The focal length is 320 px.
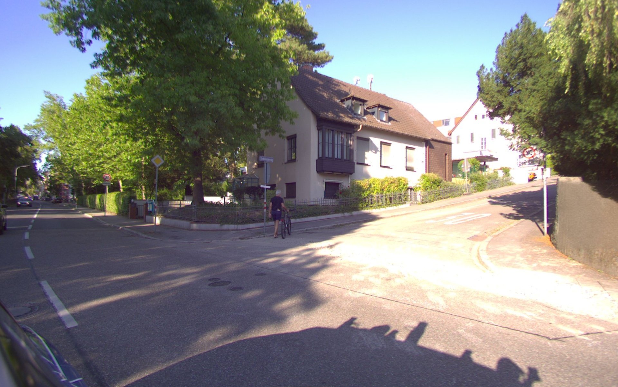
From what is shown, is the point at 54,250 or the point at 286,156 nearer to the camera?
the point at 54,250

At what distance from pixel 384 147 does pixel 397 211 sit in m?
7.21

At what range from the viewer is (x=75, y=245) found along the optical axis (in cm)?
1048

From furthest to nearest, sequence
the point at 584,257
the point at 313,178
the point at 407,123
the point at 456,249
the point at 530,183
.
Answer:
the point at 530,183, the point at 407,123, the point at 313,178, the point at 456,249, the point at 584,257

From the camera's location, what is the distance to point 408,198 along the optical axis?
22.0 metres

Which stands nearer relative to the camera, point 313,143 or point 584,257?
point 584,257

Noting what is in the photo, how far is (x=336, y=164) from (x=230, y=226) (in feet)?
29.3

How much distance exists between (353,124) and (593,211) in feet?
52.5

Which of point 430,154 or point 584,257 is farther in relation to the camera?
point 430,154

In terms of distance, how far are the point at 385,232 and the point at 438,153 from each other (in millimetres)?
20374

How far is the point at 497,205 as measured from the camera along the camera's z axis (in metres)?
18.1

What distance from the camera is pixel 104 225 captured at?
1987cm

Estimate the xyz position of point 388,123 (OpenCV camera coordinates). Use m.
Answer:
(6.73, -5.35, 25.52)

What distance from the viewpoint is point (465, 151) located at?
42.8 metres

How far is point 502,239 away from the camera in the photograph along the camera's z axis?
9.27 meters

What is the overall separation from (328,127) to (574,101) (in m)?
13.3

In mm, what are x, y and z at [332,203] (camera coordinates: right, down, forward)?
(1852, 683, 21409)

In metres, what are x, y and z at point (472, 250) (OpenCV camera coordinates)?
(4.45, 1.49, 8.53)

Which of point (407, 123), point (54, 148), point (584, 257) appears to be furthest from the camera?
point (54, 148)

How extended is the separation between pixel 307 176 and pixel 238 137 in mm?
6198

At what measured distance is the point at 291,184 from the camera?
73.0 ft

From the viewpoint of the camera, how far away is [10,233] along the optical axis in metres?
14.3

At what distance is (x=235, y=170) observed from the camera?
46717 mm
